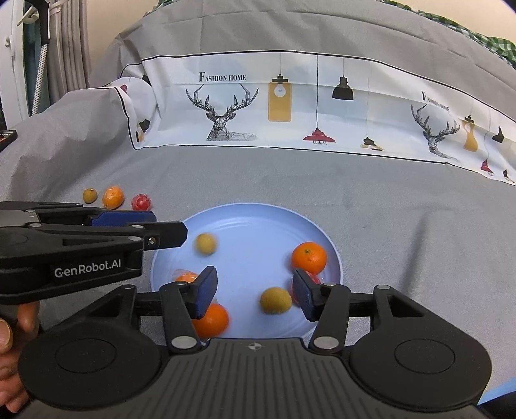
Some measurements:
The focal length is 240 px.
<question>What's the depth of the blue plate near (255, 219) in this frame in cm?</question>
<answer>31.7cm</answer>
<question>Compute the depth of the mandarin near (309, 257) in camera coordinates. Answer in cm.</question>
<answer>24.2cm</answer>
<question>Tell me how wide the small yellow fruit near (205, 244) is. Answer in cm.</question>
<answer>2.5cm</answer>
